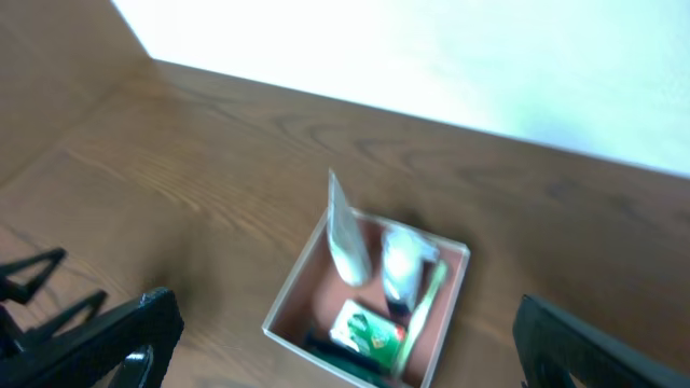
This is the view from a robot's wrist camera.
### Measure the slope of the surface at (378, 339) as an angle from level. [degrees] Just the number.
2

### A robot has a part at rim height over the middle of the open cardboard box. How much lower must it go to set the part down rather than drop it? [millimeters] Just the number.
90

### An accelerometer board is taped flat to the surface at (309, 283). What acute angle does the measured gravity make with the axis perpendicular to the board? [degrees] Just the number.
89

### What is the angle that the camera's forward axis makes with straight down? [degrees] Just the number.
35

